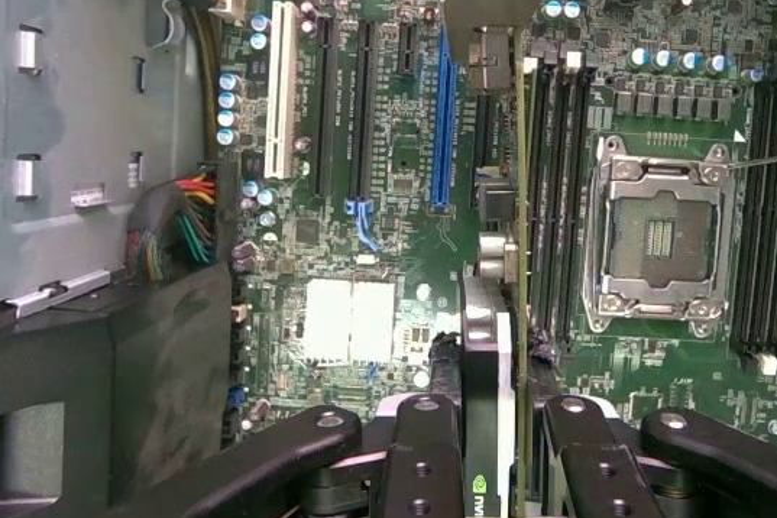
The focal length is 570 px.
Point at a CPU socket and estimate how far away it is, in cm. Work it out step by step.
Pixel: (657, 229)
Edge pixels: (651, 317), (663, 160)
Apparent span = √((663 − 651)² + (317 − 160)²) = 157 px
Physical span ≈ 8.2 cm
Depth = focal length × physical span / apparent span = 570 × 8.2 / 157 = 29.8 cm
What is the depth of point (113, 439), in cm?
18.2
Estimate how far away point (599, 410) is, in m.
0.106
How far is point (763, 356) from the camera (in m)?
0.289
